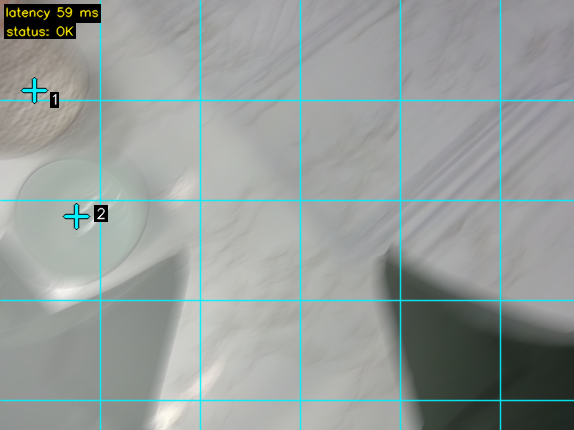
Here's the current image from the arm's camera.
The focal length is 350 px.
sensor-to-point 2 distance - 13 in
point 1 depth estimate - 14 in
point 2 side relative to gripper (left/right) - left
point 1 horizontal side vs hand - left
